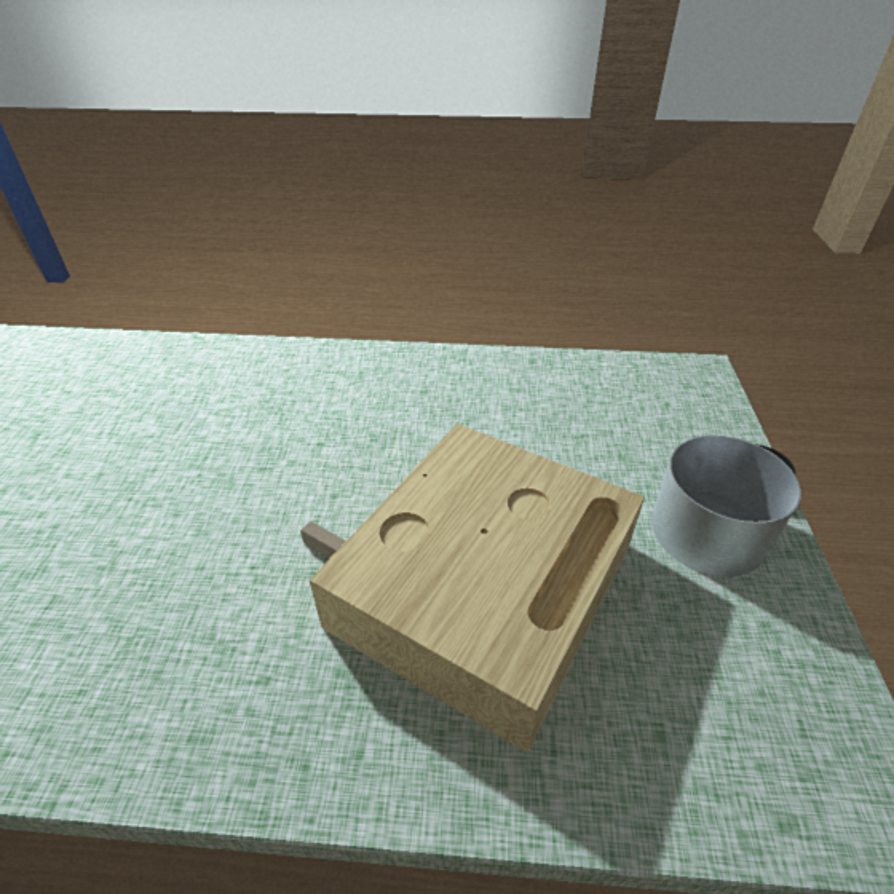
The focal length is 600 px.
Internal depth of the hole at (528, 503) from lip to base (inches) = 0.2 inches
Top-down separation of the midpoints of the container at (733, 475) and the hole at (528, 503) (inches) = 7.2 inches
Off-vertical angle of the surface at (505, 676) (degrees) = 90°
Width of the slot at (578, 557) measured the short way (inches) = 1.1 inches
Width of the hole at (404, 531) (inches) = 1.6 inches
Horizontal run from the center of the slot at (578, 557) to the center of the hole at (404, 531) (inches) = 5.5 inches
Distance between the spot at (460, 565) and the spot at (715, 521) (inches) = 8.5 inches
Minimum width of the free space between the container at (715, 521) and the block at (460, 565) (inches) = 1.1 inches
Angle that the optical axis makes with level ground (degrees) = 42°
